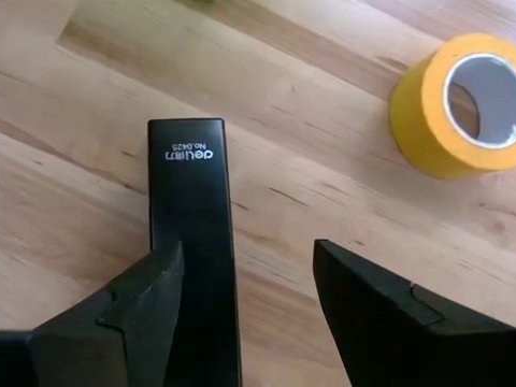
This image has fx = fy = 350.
Lining up the fingers on the yellow tape roll seen at (471, 102) means moving them 4.6 inches to the right and 1.5 inches up.
Lining up the fingers on the black stapler seen at (190, 215) means moving them 0.8 inches to the left and 0.3 inches up.
For the fingertips to be even with the yellow tape roll seen at (471, 102), the arm must advance 3.3 inches.
Seen from the camera, the black stapler seen at (190, 215) lies at a depth of 4.6 inches.
